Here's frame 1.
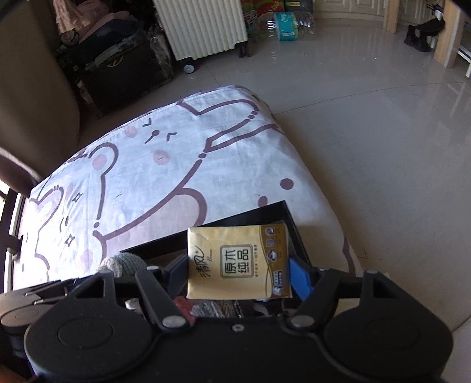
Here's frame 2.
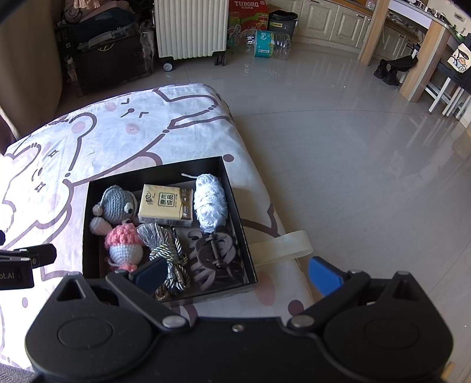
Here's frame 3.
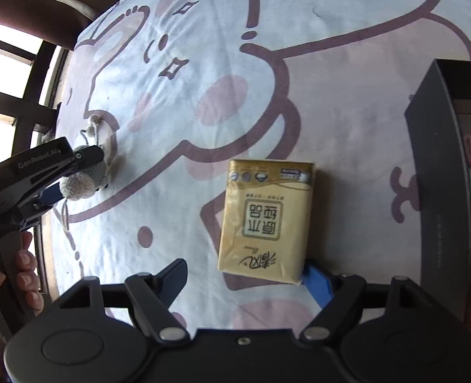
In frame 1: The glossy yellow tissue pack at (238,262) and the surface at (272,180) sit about 21cm from each other.
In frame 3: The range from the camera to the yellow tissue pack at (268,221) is 12cm.
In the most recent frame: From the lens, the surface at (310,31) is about 16cm away.
